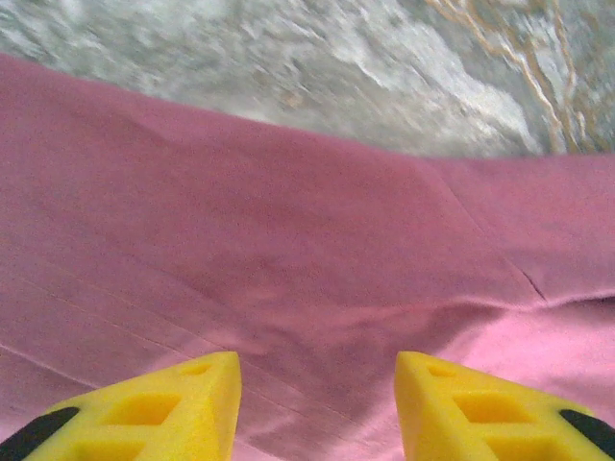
forward gap from fingertips along the gripper's axis to the maroon cloth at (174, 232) (cm) = 3.4
the maroon cloth side relative to gripper (left/right) = left
Hand cam up/down from the gripper axis for the maroon cloth = up
